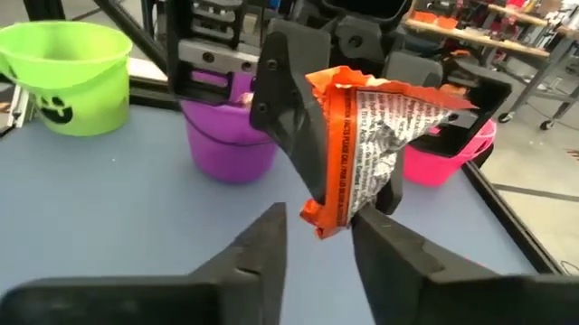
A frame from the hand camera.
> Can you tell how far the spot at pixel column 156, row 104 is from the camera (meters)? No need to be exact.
0.50 meters
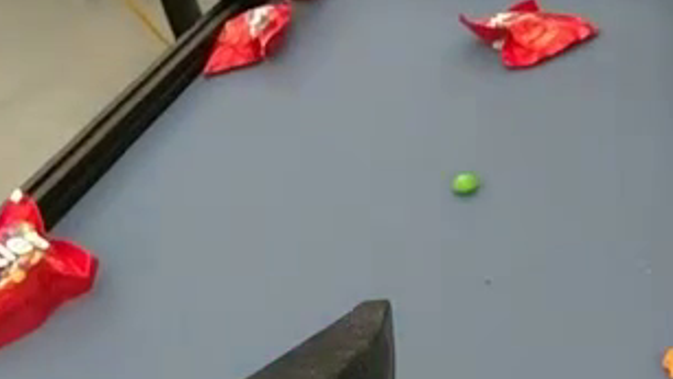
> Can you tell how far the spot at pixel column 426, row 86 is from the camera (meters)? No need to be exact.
0.46 meters
